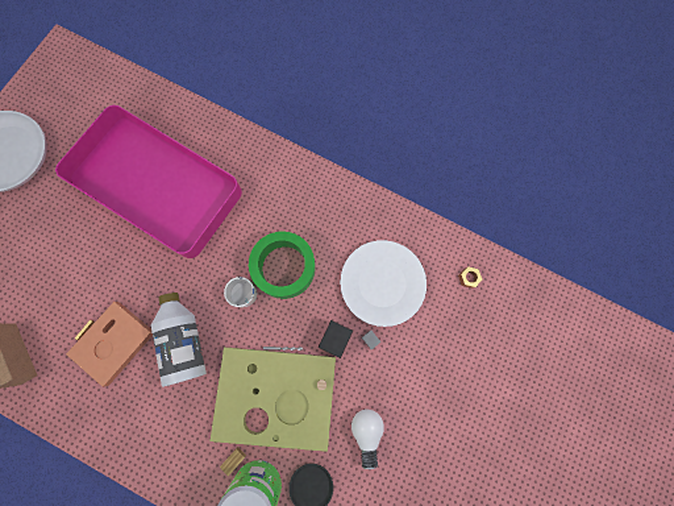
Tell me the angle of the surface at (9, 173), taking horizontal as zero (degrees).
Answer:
0
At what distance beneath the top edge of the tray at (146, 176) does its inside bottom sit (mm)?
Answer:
38
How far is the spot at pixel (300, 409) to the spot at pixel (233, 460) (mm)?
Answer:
125
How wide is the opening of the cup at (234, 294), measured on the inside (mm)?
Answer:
44
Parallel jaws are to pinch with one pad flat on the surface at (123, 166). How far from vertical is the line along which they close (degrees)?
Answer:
0
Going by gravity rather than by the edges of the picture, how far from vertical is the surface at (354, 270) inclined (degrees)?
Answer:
67
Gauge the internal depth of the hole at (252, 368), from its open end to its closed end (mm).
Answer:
13
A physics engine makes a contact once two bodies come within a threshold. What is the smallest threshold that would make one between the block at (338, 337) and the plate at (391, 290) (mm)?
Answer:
24
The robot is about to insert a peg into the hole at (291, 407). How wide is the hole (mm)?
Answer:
53
